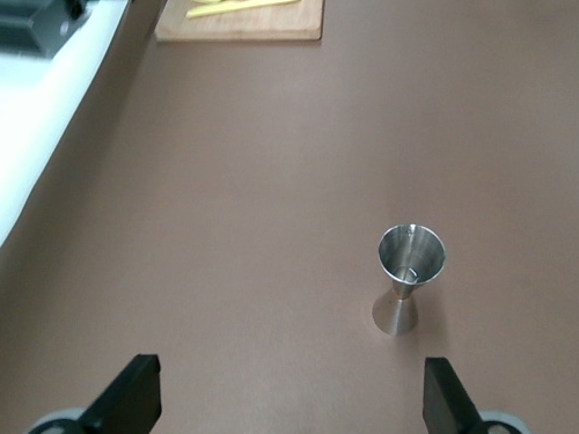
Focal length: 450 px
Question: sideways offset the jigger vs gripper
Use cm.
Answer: Approximately 7.9 centimetres to the right.

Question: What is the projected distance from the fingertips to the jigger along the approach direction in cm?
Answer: Approximately 19.1 centimetres.

